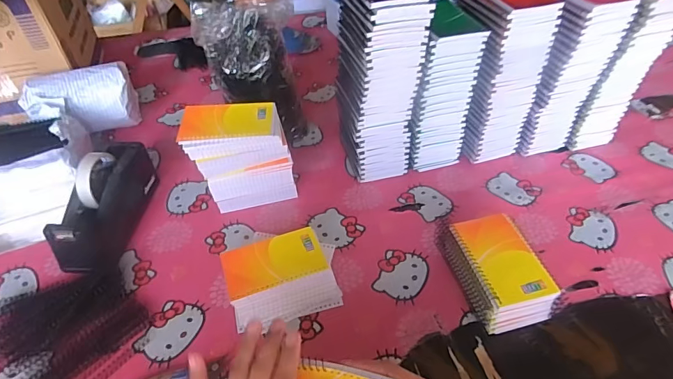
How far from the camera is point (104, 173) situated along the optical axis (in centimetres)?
63.0

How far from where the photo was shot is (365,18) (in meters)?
0.532

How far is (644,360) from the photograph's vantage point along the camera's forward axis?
50.6 cm

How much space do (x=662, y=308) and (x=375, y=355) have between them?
1.292 feet

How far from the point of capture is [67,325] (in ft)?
1.761

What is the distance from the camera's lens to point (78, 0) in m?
0.993

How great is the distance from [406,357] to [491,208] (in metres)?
0.300

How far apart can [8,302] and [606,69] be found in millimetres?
962

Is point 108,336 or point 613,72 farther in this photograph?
point 613,72

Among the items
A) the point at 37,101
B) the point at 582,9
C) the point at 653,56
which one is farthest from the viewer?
the point at 37,101

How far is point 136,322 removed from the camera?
547mm

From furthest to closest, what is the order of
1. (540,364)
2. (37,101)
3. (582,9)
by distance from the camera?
(37,101) → (582,9) → (540,364)

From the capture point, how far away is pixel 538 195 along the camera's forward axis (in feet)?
2.324

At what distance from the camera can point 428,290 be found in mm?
578

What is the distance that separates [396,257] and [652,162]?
547mm

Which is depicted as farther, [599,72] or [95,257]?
[599,72]

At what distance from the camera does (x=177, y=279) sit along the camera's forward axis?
0.599 m

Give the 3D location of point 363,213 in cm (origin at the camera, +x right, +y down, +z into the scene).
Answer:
(4.4, 4.0, 68.2)

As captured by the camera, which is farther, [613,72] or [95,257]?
[613,72]

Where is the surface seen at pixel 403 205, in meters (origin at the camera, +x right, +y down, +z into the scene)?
(0.113, 0.026, 0.696)

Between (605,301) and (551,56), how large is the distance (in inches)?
14.43

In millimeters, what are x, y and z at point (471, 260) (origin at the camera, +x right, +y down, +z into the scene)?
(173, 92, 530)

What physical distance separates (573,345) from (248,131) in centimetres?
51.1
